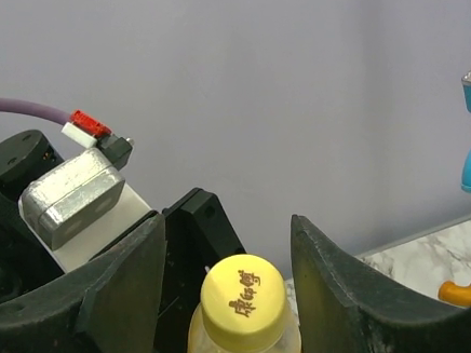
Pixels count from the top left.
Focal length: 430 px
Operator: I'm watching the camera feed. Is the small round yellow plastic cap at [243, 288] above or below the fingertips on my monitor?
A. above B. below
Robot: B
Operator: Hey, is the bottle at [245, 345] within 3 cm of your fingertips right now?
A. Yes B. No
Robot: B
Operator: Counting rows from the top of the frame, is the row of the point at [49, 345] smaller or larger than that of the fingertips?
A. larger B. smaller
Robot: A
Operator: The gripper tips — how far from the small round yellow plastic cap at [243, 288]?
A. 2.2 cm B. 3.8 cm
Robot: A
